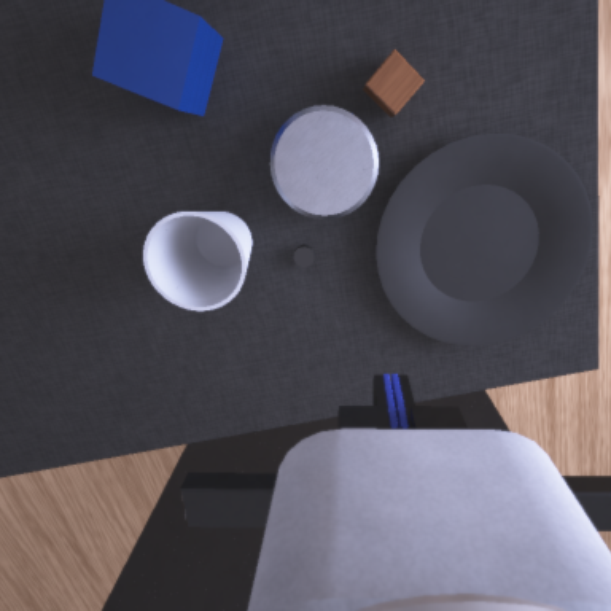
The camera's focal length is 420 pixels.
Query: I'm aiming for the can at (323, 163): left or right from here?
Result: left
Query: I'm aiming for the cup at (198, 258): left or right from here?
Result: left
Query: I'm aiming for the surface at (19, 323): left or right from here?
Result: left
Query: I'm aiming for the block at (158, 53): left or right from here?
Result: left
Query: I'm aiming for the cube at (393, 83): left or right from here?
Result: right
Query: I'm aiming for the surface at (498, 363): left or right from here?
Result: right
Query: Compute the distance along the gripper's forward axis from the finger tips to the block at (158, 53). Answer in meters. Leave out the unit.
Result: 0.192
